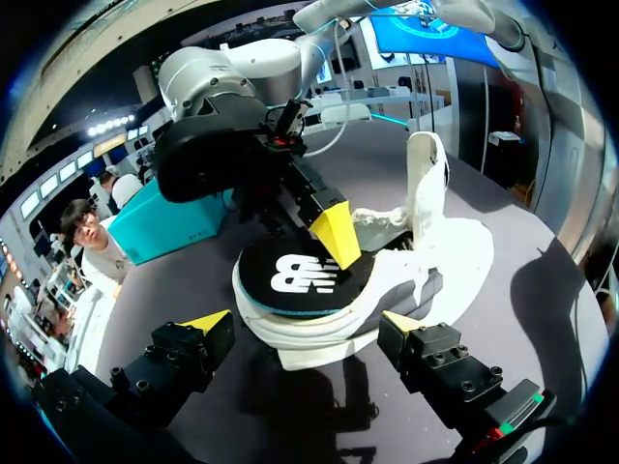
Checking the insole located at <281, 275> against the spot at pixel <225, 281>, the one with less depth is the insole located at <281, 275>.
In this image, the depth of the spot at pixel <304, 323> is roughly 5.2 inches.
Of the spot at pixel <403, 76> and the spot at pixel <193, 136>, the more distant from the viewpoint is the spot at pixel <403, 76>.
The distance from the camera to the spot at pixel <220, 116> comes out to 4.8 inches.
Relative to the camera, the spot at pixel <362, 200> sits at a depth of 14.7 inches.
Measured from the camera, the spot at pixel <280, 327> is 5.3 inches away.
